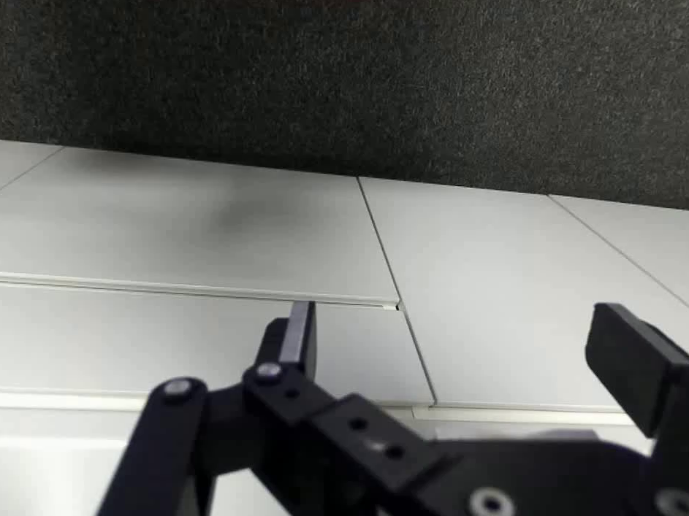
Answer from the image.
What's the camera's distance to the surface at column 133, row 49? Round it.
84cm
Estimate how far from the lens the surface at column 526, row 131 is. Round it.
93cm
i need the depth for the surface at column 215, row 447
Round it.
11cm
